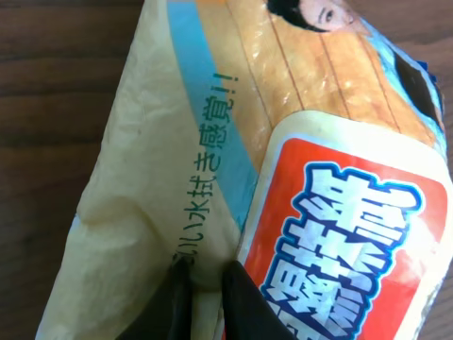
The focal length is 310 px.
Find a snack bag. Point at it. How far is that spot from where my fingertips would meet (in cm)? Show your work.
Where the fingertips would meet: pixel (201, 279), depth ≈ 9.5 cm
Snack bag: pixel (272, 165), depth ≈ 7.9 cm
Forward = object depth - fingertip depth = 7.9 - 9.5 = -1.6 cm
Right of the fingertips ≈ 1.8 cm
Down from the fingertips ≈ -3.5 cm
Straight-line distance = √(forward² + right² + down²) = √((-1.6)² + 1.8² + (-3.5)²) = 4.2 cm
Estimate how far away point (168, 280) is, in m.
0.08
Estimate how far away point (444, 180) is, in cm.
7.5
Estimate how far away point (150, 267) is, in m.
0.09
